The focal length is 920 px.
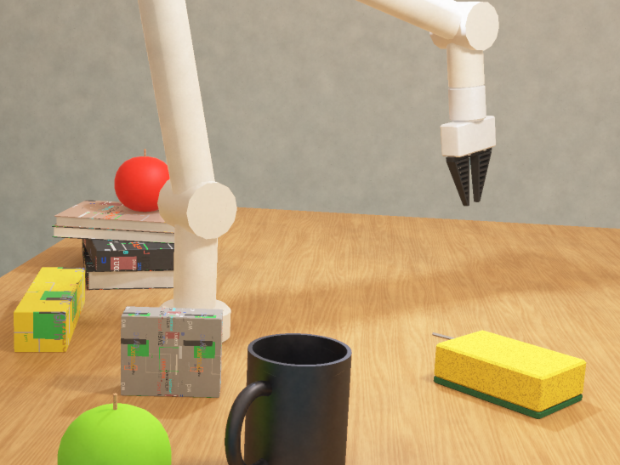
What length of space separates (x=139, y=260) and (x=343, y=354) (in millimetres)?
535

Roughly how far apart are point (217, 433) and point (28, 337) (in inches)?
10.18

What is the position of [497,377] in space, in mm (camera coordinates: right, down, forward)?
(162, 126, 797)

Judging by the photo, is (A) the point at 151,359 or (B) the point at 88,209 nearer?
(A) the point at 151,359

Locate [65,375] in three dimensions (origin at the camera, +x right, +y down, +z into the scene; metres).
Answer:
(-0.219, 0.128, 0.823)

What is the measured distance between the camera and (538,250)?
4.834ft

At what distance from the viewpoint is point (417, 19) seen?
103.8 centimetres

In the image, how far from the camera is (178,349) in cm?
77.6

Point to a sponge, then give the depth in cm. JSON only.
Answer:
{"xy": [510, 373], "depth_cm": 78.7}

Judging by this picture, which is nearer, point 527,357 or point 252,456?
point 252,456

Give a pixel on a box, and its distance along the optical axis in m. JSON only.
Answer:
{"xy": [49, 310], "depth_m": 0.877}

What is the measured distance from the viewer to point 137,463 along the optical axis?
0.56 meters

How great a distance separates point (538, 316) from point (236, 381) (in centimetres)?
42.6

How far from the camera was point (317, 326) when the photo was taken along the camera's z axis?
1.01 m

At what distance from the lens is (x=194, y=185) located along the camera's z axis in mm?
890

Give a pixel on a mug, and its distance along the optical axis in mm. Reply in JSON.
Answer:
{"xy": [292, 416], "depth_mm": 595}

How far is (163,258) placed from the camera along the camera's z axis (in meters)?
1.13

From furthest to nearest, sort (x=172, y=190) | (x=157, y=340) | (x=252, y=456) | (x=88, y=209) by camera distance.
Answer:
(x=88, y=209) → (x=172, y=190) → (x=157, y=340) → (x=252, y=456)

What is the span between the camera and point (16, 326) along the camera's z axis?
0.87 metres

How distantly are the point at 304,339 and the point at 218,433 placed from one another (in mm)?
120
